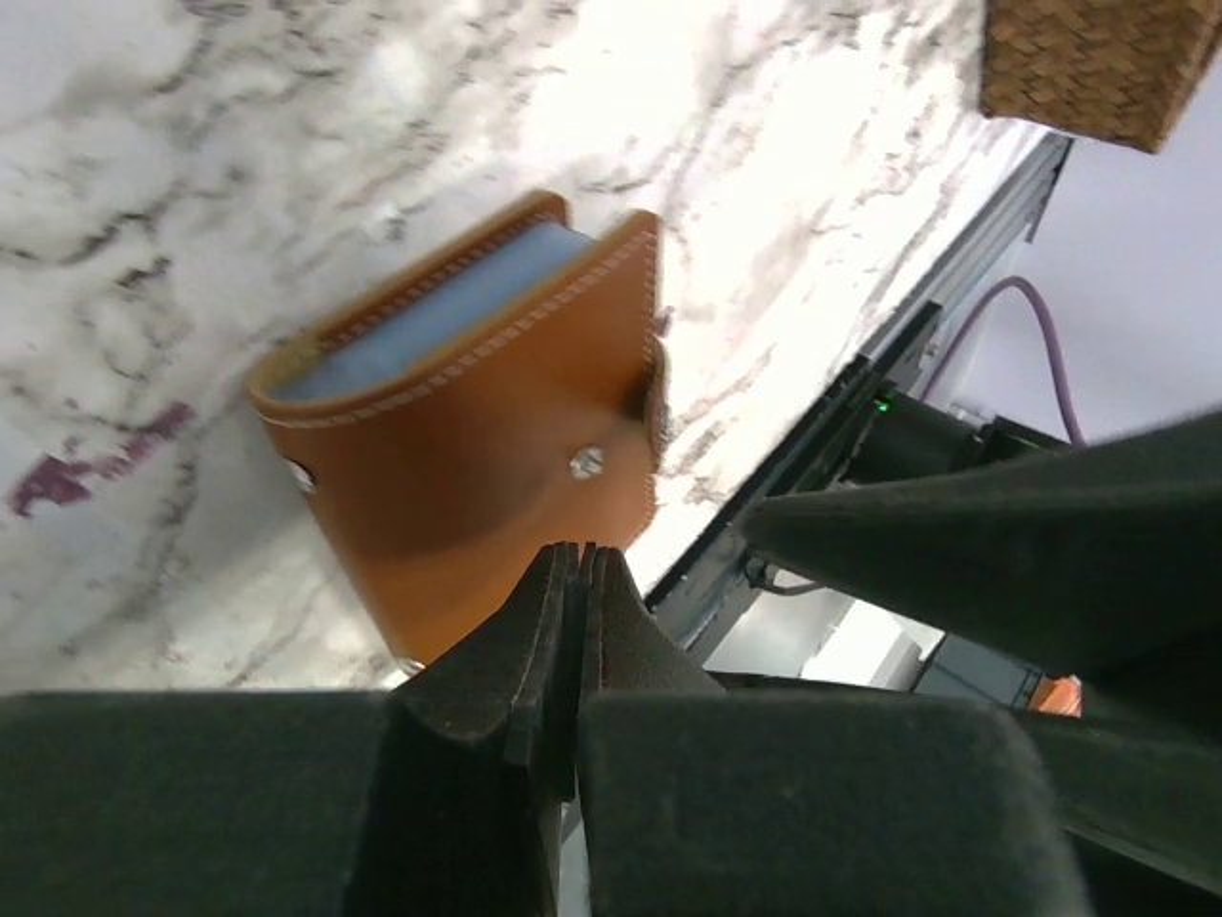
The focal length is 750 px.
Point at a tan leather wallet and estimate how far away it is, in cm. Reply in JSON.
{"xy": [464, 421], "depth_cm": 12.9}
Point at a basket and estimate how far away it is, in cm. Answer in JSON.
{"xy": [1110, 71], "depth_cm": 29.7}
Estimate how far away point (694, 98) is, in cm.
17.4
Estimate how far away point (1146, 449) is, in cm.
11.7
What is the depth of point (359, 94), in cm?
10.9
